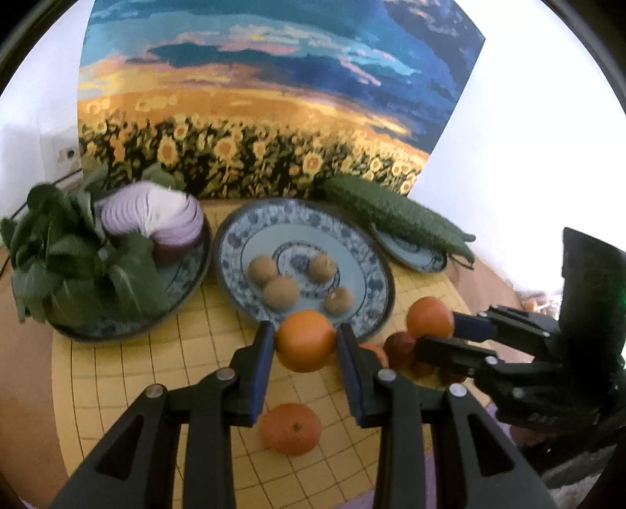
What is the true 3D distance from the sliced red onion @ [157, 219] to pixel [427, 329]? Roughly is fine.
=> 0.20 m
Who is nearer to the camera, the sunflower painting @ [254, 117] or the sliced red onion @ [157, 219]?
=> the sliced red onion
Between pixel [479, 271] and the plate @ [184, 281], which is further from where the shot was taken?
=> pixel [479, 271]
